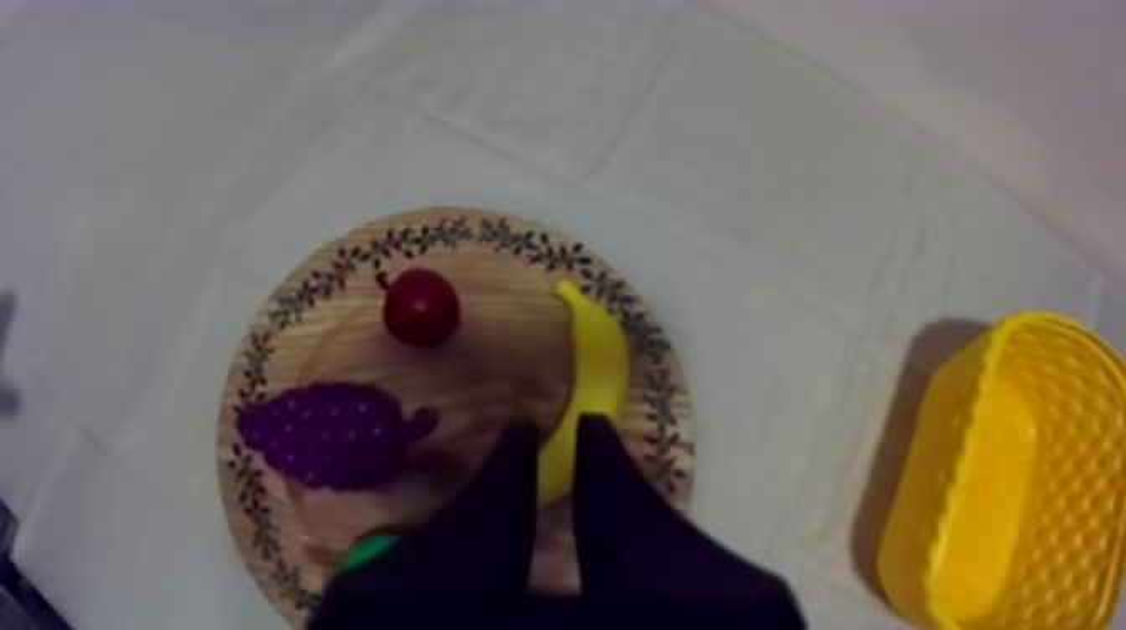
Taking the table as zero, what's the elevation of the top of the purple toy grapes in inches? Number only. 1.8
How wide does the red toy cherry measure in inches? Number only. 1.8
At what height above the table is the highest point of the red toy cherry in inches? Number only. 1.6
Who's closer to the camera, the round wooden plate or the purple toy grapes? purple toy grapes
